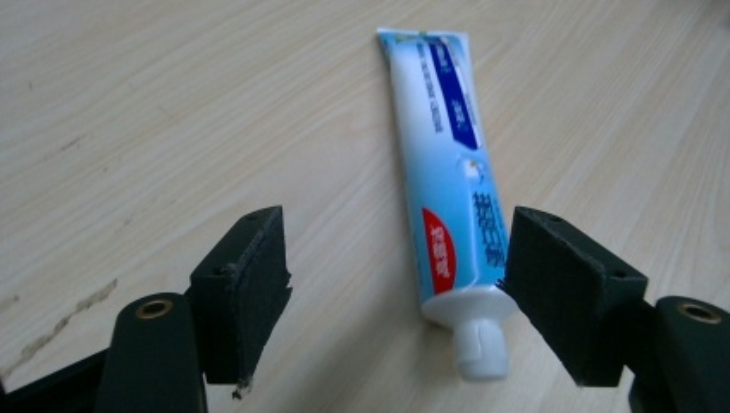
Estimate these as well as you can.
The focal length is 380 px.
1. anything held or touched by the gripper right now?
Not holding anything; right jaw may be touching the tube
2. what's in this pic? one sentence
A blue and white toothpaste-style tube with a white cap lies on a pale wood-grain surface, with an open black gripper in the foreground.
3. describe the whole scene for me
A blue and white tube, apparently toothpaste, lies on a light wood-grain surface with its white cap toward the camera. Two black gripper jaws are open at the lower left and right, with the tube nearer the right one. The surface has some dark scuffs or marks on the left side.
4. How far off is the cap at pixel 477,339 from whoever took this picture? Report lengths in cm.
12.5 cm
